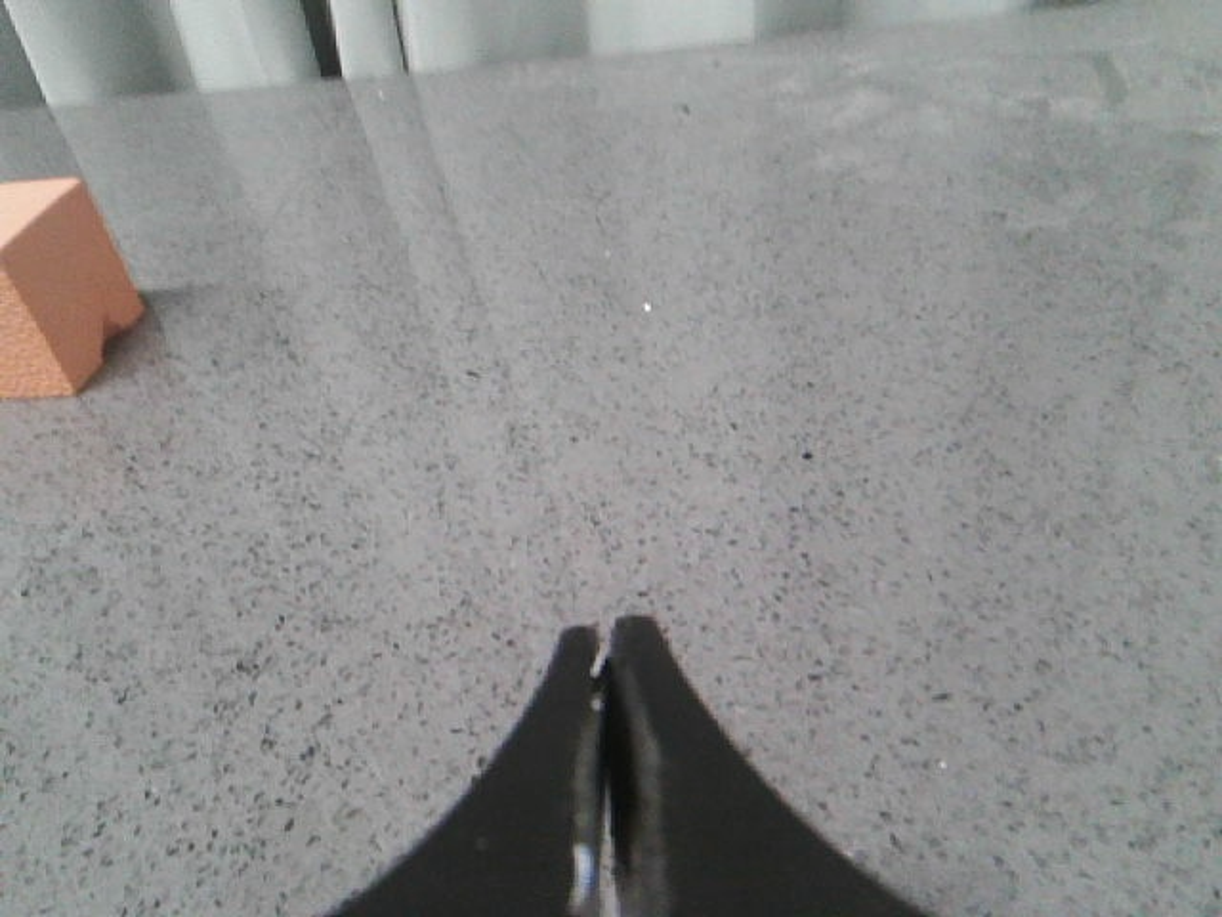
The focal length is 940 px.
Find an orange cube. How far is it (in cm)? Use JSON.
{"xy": [69, 297], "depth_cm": 35.8}
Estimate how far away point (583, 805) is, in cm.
7.6
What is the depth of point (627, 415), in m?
0.314
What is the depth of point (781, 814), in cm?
7.3
